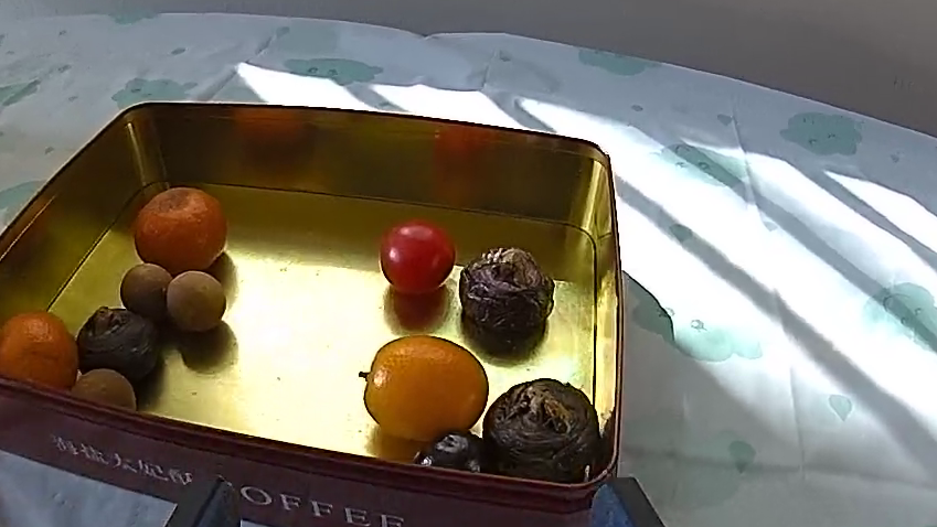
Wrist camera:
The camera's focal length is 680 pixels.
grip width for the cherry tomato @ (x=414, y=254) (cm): 3.0
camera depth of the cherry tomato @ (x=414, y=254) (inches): 10.6
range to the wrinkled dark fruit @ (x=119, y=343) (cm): 23.8
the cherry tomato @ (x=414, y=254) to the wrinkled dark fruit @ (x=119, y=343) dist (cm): 12.0
